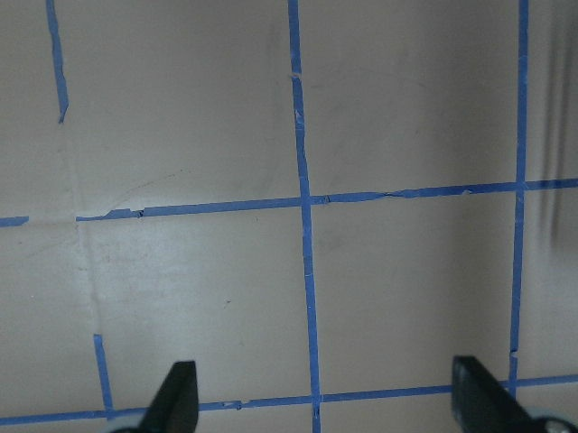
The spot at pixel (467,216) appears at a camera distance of 46.1 cm.
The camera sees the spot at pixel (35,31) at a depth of 41.5 cm.
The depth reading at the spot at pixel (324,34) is 42.4 cm.
